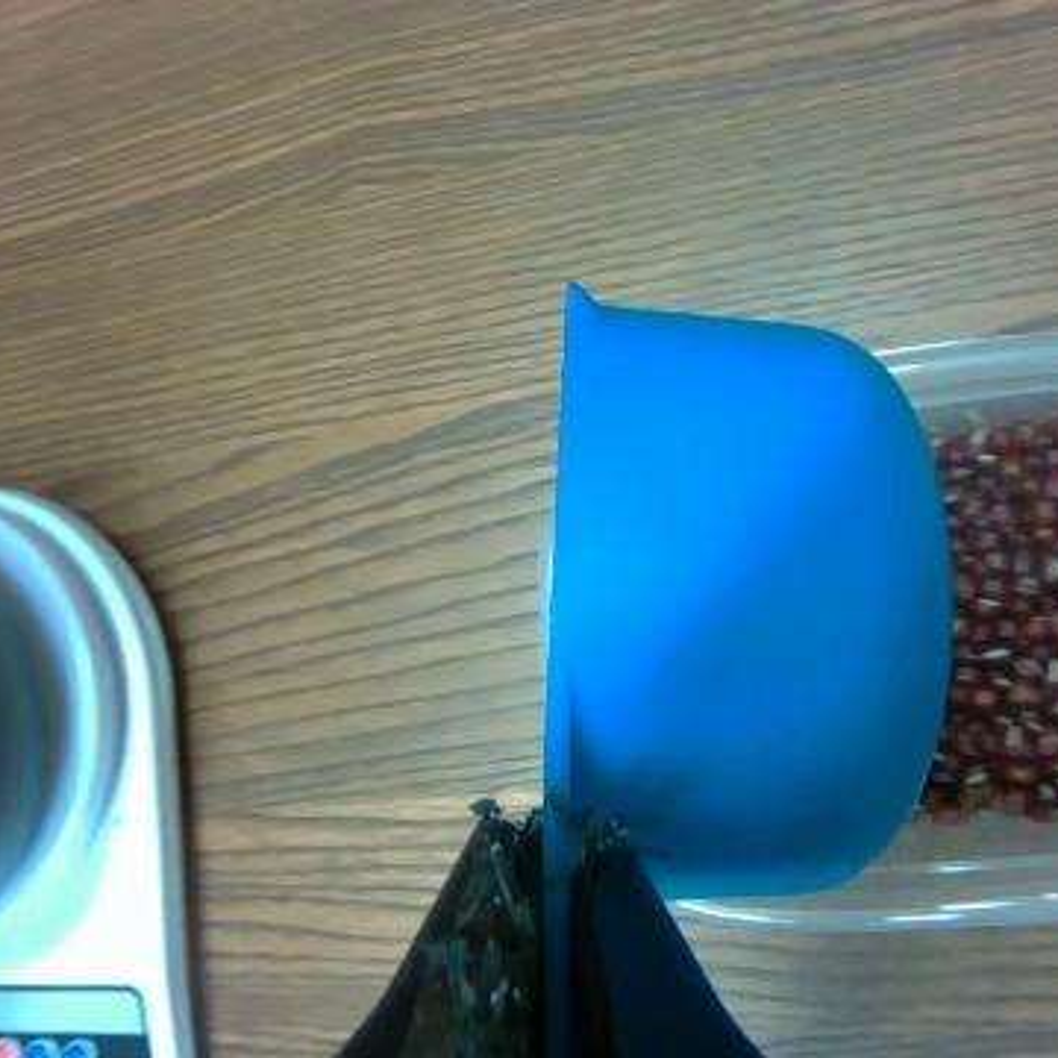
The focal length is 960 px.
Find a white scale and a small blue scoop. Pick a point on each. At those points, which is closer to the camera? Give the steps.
White scale: pixel (63, 985), depth: about 30.0 cm
Small blue scoop: pixel (747, 568), depth: about 9.8 cm
Comparison: 9.8 < 30.0
Closer: small blue scoop
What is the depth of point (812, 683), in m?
0.099
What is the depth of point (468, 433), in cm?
30.1
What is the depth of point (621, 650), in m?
0.095
